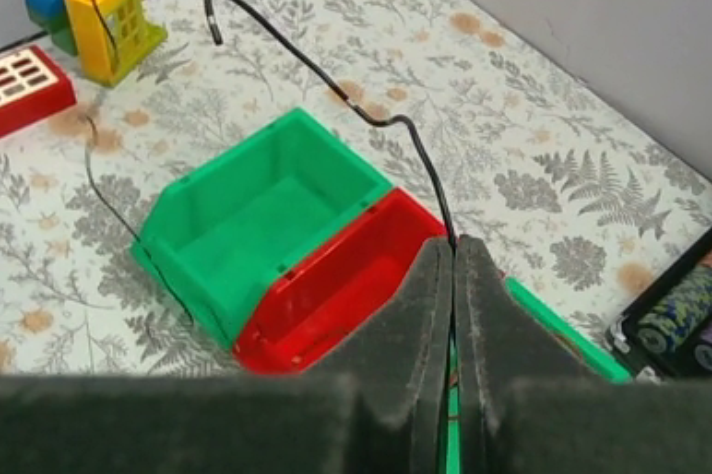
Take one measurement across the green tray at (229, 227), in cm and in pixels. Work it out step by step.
Physical size ≈ 18.0 cm
Edge pixels: (174, 290), (331, 134)
Size in the image = √((331 - 174)² + (290 - 134)²) = 221 px
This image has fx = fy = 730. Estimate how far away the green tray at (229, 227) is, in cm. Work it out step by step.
Depth = focal length · physical size / size in the image = 730 · 18.0 / 221 = 59.5 cm
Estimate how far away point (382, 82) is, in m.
0.808
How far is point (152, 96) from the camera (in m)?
0.725
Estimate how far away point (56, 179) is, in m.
0.641
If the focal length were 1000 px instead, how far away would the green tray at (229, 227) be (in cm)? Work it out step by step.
Depth = focal length · physical size / size in the image = 1000 · 18.0 / 221 = 81.4 cm
